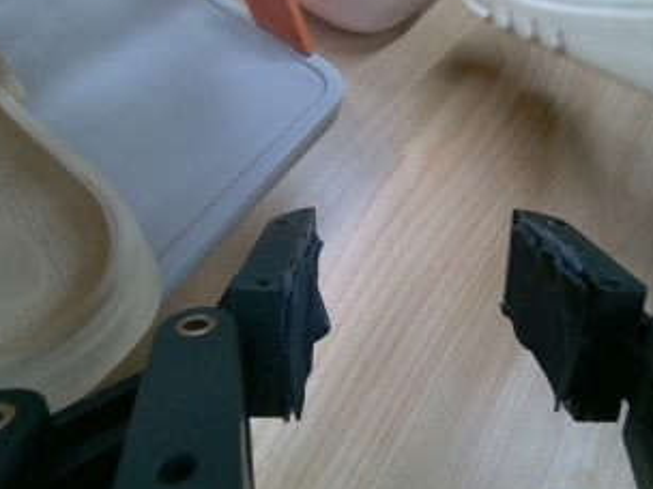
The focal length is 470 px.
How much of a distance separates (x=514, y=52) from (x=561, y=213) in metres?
0.131

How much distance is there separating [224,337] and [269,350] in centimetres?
1.1

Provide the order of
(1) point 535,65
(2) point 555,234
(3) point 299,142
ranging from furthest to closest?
(1) point 535,65 > (3) point 299,142 > (2) point 555,234

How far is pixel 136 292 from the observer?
6.24 inches

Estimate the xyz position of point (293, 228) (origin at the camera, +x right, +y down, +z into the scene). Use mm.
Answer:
(-7, -3, 100)

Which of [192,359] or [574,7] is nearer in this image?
[192,359]

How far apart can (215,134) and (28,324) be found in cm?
12.0

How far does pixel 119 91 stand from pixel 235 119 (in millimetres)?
57

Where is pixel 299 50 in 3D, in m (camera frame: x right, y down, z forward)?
(-0.015, -0.108, 0.259)

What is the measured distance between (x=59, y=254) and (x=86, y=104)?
10.0cm

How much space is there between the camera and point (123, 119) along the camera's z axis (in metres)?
0.228

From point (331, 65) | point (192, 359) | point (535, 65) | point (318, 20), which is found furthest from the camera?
point (535, 65)

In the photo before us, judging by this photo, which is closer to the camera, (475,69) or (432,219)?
(432,219)

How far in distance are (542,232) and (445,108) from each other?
0.212m

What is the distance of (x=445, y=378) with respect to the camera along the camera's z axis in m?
0.211

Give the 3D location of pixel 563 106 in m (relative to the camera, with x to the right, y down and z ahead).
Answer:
(0.163, -0.095, 0.305)

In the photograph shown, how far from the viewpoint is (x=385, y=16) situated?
0.901 feet

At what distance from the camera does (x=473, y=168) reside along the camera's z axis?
26.7cm

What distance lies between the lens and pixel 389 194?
0.249 meters

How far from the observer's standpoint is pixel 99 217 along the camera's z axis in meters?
0.152

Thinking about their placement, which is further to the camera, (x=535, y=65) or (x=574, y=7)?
(x=535, y=65)

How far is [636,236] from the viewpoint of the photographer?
0.268 meters

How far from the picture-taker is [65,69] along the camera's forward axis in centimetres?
23.5
